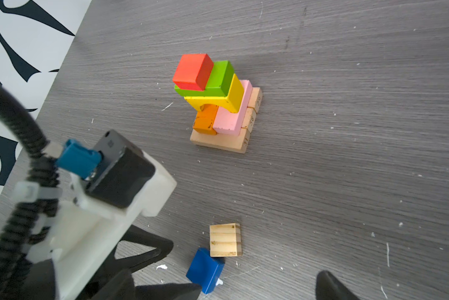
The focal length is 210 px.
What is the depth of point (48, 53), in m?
0.592
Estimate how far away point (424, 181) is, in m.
0.171
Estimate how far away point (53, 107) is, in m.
0.509
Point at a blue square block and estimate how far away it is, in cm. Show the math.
Position in the image: (204, 270)
Edges: (190, 264), (218, 277)
Size in pixels = √((218 − 190)² + (277 − 264)²) = 31 px
Real size ≈ 3.2 cm
Distance from the camera = focal length × real size ÷ size in pixels = 210 × 3.2 ÷ 31 = 21.7 cm
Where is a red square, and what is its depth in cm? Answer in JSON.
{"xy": [194, 68], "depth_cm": 19.9}
